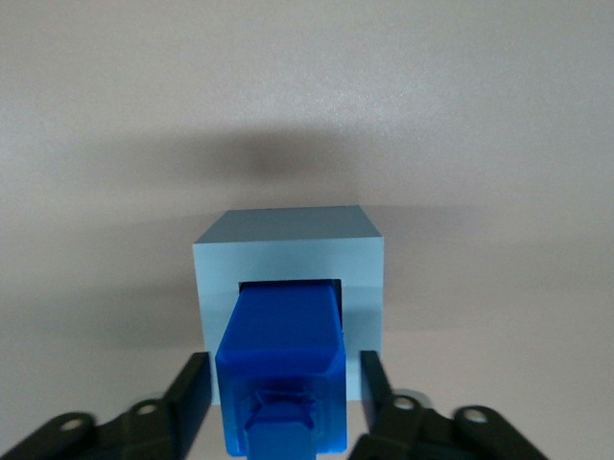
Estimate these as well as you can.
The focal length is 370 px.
Looking at this photo, what's the depth of the small bright-blue plastic block at [280, 358]?
A: 2.7 inches
B: 0.7 inches
C: 5.1 inches
D: 1.4 inches
C: 5.1 inches

